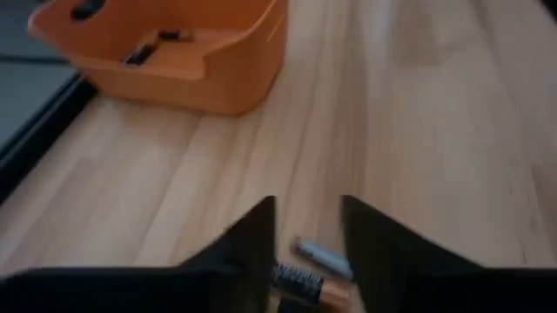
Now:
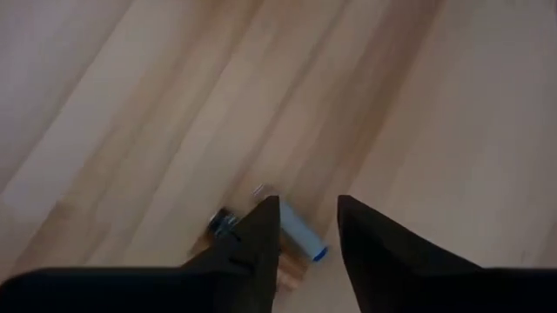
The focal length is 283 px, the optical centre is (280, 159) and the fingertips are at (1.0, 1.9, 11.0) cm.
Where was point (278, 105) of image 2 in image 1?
[287, 185]
